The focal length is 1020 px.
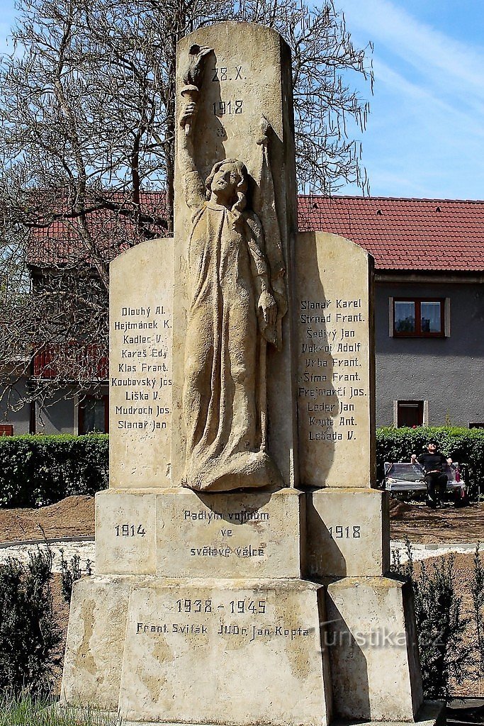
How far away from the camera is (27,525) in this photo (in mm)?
18484

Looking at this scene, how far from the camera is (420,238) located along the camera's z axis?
28188mm

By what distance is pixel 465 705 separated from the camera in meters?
6.82

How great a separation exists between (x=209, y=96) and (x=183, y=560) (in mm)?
2730

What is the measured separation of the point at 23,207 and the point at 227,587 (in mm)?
11030

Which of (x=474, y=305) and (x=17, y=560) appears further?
(x=474, y=305)

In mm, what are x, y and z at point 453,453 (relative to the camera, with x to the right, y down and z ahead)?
(4801, 2054, 23297)

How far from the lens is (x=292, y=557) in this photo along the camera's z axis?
18.7ft

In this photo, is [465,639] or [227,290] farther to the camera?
[465,639]

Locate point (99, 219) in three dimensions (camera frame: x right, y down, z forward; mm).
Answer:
(-2289, -2306, 16469)

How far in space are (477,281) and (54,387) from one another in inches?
576

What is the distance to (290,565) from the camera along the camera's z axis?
18.7ft

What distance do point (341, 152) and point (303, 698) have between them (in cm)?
1107

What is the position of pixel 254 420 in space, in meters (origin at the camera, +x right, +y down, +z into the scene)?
(0.07, 0.32, 5.77)

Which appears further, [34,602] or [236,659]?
[34,602]

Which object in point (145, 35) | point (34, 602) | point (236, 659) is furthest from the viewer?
point (145, 35)

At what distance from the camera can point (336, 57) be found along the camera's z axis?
52.5 ft

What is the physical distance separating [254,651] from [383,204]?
24941 millimetres

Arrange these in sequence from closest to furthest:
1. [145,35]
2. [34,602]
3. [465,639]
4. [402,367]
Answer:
[34,602]
[465,639]
[145,35]
[402,367]

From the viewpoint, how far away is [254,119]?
6.00m

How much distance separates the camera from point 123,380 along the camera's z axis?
639 cm

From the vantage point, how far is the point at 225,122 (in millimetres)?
6059

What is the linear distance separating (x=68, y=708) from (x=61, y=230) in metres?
13.3
